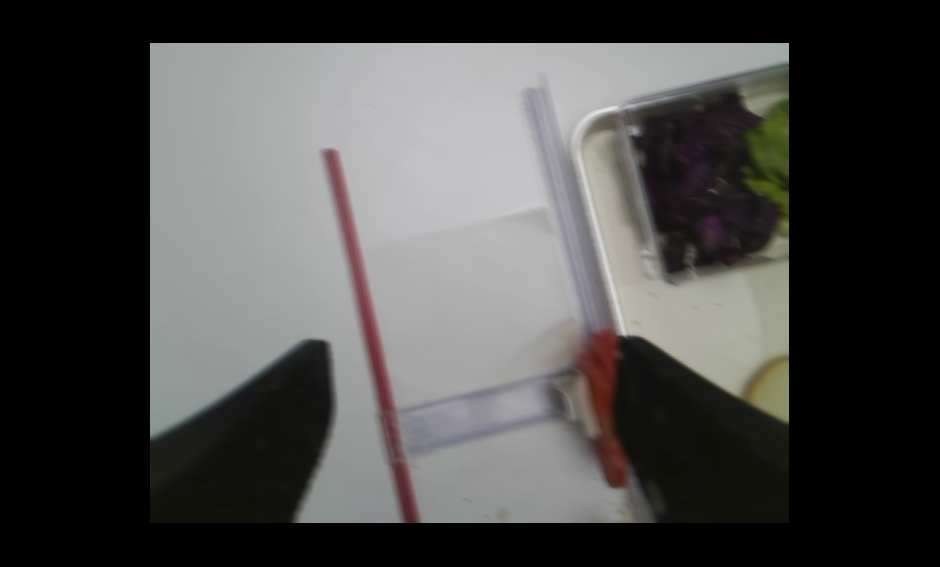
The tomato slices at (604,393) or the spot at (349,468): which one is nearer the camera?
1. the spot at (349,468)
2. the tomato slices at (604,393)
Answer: 2. the tomato slices at (604,393)
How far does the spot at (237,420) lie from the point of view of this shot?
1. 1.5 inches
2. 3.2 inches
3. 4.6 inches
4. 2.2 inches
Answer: 2. 3.2 inches
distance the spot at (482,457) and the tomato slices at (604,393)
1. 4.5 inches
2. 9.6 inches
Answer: 1. 4.5 inches
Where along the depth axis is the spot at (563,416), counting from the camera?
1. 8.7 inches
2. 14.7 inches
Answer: 2. 14.7 inches
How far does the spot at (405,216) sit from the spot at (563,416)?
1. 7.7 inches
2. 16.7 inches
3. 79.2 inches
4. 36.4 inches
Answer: 1. 7.7 inches
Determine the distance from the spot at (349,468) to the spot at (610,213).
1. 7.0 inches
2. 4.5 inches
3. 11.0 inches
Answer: 3. 11.0 inches
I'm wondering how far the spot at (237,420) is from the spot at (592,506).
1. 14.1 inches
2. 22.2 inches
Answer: 1. 14.1 inches
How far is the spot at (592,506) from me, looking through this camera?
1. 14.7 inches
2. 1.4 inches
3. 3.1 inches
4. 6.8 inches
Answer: 1. 14.7 inches
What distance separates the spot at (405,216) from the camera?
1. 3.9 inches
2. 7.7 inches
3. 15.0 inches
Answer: 3. 15.0 inches
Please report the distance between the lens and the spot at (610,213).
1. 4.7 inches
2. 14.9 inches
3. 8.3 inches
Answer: 2. 14.9 inches
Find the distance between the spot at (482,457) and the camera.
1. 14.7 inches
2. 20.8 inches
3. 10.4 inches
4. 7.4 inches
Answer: 1. 14.7 inches
